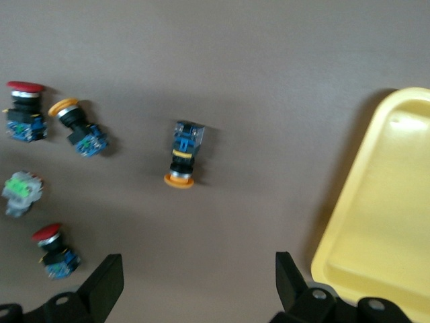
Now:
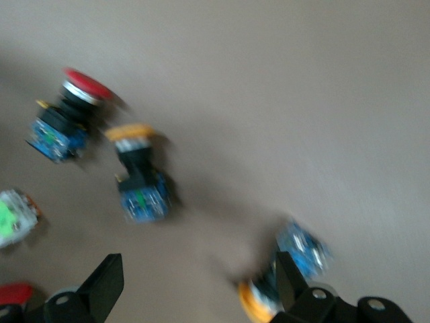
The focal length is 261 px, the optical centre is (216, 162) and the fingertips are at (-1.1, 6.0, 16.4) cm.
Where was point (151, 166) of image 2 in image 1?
[87, 123]
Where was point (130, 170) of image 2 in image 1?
[73, 129]
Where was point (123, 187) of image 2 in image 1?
[73, 140]
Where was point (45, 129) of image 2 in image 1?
[15, 124]
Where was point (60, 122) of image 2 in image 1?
[22, 117]
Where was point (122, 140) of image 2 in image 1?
[58, 113]
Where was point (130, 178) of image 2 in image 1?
[73, 133]
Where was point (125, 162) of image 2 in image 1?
[68, 126]
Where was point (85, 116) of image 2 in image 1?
[35, 107]
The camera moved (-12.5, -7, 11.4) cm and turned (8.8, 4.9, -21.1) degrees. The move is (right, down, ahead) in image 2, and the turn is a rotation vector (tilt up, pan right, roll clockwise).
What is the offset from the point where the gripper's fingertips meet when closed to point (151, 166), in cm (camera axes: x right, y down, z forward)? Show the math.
In image 1: (87, 123)
Lens distortion: small
Corrected for the turn = (87, 123) rotated by (-8.8, -4.9, 21.1) degrees = (78, 113)
Parallax in x = 78 - 151 = -73 px
Pixels from centre = 78 - 216 = -138 px
Depth = (focal length * move right - pixels from centre * move ahead) / parallax = (261 * (-12.5) - (-138) * 11.4) / (-73) = (-3262.5 - (-1573.2)) / (-73) = -1689.3 / (-73) = 23.1 cm
Right of the camera = (x - centre x) * depth / focal length = (151 - 216) * 23.1 / 261 = -5.8 cm
Down from the camera = (y - centre y) * depth / focal length = (166 - 162) * 23.1 / 261 = 0.4 cm
Offset = (right, down, depth) - fingertips = (-5.8, 0.4, 23.1) - (-1.1, 6.0, 16.4) = (-4.7, -5.6, 6.7) cm
Is that point where the fingertips would close? no
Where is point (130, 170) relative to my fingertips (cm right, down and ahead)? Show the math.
In image 1: (73, 129)
Lens distortion: small
Corrected for the turn = (73, 129) rotated by (-8.8, -4.9, 21.1) degrees = (62, 113)
Parallax in x = 62 - 130 = -68 px
Pixels from centre = 62 - 216 = -154 px
Depth = (focal length * move right - pixels from centre * move ahead) / parallax = (261 * (-12.5) - (-154) * 11.4) / (-68) = (-3262.5 - (-1755.6)) / (-68) = -1506.9 / (-68) = 22.2 cm
Right of the camera = (x - centre x) * depth / focal length = (130 - 216) * 22.2 / 261 = -7.3 cm
Down from the camera = (y - centre y) * depth / focal length = (170 - 162) * 22.2 / 261 = 0.7 cm
Offset = (right, down, depth) - fingertips = (-7.3, 0.7, 22.2) - (-1.1, 6.0, 16.4) = (-6.2, -5.3, 5.8) cm
Is that point where the fingertips would close? no
